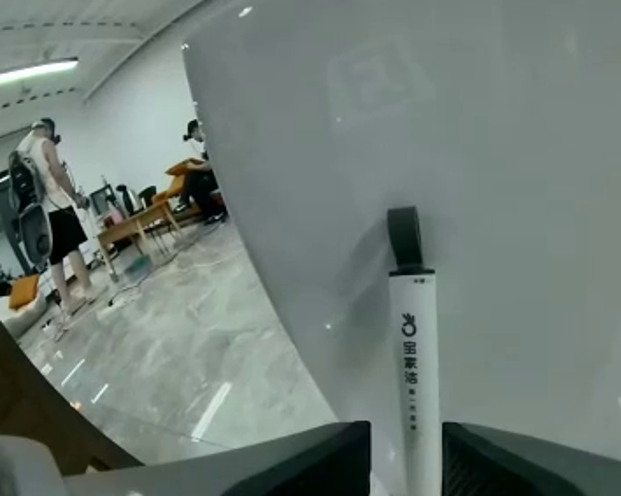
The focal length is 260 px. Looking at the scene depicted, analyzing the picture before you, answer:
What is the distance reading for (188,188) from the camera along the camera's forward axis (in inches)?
115.42

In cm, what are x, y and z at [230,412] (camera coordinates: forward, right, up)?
(59.7, -21.7, -38.5)

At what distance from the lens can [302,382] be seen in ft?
1.982

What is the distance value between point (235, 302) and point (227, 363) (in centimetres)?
37.0

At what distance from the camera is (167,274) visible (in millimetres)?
1861

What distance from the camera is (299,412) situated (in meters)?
0.529

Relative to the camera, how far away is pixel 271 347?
0.770 meters

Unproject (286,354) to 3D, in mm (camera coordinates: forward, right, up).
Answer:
(717, -76, -289)

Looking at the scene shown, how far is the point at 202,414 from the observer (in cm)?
62.1

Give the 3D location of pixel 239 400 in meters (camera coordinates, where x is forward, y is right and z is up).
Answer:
(0.623, -0.197, -0.366)

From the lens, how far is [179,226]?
3.411 metres

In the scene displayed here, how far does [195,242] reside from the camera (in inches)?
96.32

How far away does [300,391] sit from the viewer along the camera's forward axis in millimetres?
582
